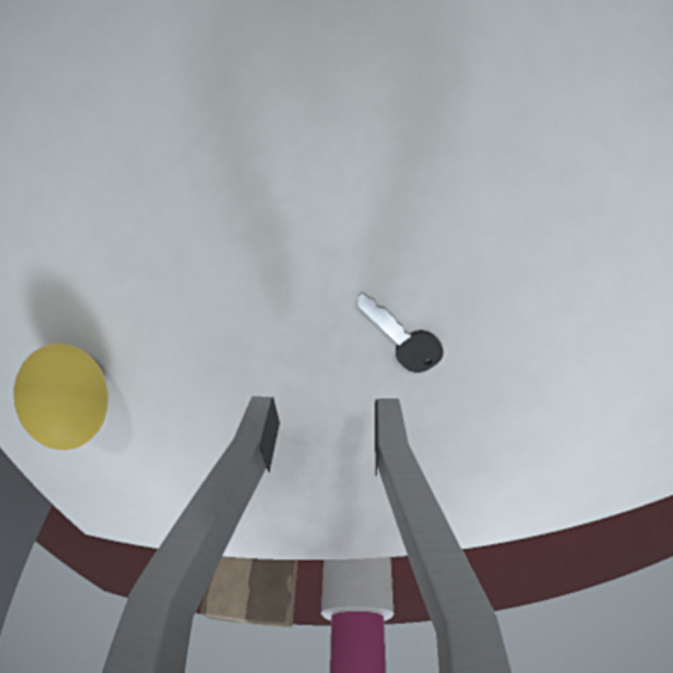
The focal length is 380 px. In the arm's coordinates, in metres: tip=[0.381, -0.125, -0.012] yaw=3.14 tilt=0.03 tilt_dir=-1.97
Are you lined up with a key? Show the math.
Key: at (407, 342)
Spot straight below the gripper: (332, 351)
Offset right in the image ≈ 0.034 m
Offset up in the image ≈ 0.007 m
Image right, in the arm's axes = (cos(yaw), sin(yaw)) = (cos(3.14), sin(3.14)) = (-1.000, 0.002)
Image up, in the arm's axes = (-sin(yaw), cos(yaw)) = (-0.002, -1.000)
Move = offset right × image right + offset up × image up = 0.034 × (-1.000, 0.002) + 0.007 × (-0.002, -1.000) = (-0.034, -0.007) m
Target = tip + move = (0.381, -0.125) + (-0.034, -0.007) = (0.347, -0.132) m
Length of the move = √((-0.034)² + (-0.007)²) = 0.035 m
Lined up (within 0.02 m)? 0.035 ≥ 0.02, so no
